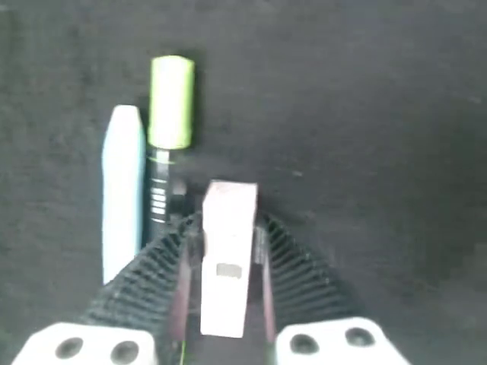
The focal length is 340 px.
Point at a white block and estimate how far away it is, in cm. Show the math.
Location: (218, 204)
Opposite edges: (203, 257), (250, 261)
Apparent span = √((250 - 203)² + (261 - 257)²) = 47 px
True span ≈ 1.7 cm
Depth = focal length × true span / apparent span = 340 × 1.7 / 47 = 12.3 cm
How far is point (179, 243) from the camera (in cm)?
11.1
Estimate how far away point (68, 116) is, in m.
0.114
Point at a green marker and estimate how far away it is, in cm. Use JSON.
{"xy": [173, 71], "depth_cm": 10.2}
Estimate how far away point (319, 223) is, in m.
0.126
